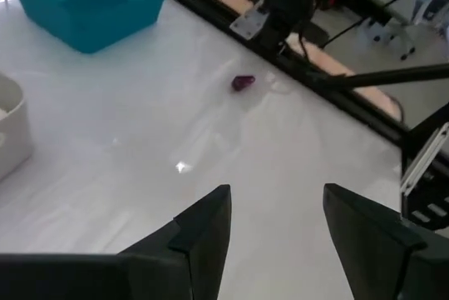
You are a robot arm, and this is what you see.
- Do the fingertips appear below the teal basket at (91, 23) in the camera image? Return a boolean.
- True
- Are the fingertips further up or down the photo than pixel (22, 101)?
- Down
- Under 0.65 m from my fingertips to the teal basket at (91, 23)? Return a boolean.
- True
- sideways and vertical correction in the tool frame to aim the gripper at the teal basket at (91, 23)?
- Left by 0.220 m / up by 0.095 m
